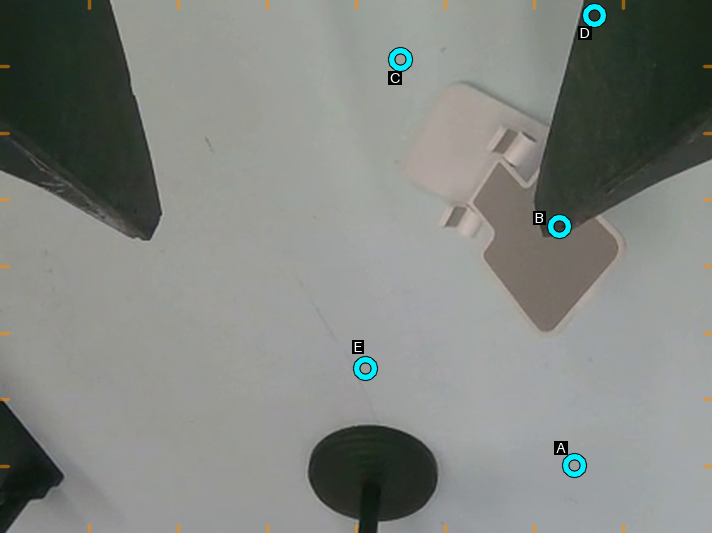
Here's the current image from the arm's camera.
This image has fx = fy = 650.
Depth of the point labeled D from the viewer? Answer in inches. ~4.7 inches
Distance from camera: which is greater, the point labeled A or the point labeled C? The point labeled A
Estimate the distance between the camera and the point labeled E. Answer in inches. ~19.9 inches
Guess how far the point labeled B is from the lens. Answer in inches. ~5.6 inches
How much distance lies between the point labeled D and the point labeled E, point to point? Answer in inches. ~16.0 inches
